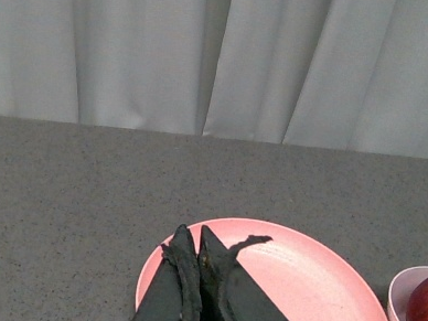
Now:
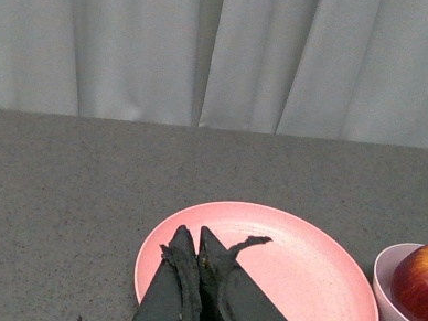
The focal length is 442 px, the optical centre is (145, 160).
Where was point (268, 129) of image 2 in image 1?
[275, 139]
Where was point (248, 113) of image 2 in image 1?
[254, 121]
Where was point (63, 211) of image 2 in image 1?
[61, 226]
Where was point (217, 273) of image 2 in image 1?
on the gripper
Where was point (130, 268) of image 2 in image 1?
[131, 289]
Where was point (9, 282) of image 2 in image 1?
[4, 304]
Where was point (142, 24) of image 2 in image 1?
[145, 30]
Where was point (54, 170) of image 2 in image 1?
[53, 181]
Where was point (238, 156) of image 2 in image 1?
[244, 167]
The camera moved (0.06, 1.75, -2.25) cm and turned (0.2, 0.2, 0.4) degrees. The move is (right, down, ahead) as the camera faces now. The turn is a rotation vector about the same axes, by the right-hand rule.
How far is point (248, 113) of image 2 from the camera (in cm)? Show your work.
Match in image 1: (254, 121)
Lens distortion: small
Corrected for the turn = (254, 121) rotated by (-0.2, -0.2, -0.4) degrees = (252, 122)
Disparity in y = 122 − 113 = 9 px, too small to triangulate
Depth ≈ 71.4 cm
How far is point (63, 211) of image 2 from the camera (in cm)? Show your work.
Match in image 1: (61, 226)
Lens distortion: small
Corrected for the turn = (61, 226) rotated by (-0.2, -0.2, -0.4) degrees = (60, 228)
Disparity in y = 228 − 211 = 17 px
Pixels from centre = 228 − 160 = 68 px
Depth = (focal length × move down − pixels from centre × move ahead) / disparity = (442 × 1.75 − 68 × (-2.25)) / 17 = (773.5 − (-153)) / 17 = 926.5 / 17 = 54.5 cm
